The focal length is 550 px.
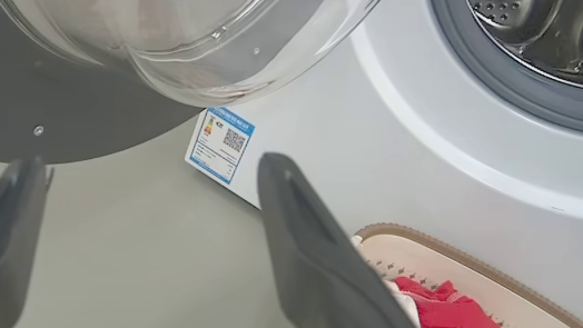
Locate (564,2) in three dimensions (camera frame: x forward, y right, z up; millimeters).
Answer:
(840, 374, 229)

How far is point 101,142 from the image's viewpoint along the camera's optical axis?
381mm

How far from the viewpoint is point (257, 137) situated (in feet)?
2.216

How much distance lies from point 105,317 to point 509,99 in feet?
1.464

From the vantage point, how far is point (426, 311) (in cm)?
59.2

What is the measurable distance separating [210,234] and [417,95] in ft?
0.971

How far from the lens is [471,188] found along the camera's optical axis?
603mm

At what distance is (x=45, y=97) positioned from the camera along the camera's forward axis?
0.301 meters

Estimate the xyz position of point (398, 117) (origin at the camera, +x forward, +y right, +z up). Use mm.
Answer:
(592, 105, 49)

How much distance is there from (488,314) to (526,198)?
138 mm

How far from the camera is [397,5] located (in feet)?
1.796

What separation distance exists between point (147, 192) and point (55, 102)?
0.400 metres

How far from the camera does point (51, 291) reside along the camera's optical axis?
21.60 inches

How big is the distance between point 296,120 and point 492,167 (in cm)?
19.6

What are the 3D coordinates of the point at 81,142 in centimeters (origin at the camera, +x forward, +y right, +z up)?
(36.2, -14.4, 1.2)

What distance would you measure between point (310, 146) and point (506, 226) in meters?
0.203

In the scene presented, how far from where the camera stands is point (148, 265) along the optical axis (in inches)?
24.76

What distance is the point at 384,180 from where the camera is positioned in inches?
25.12
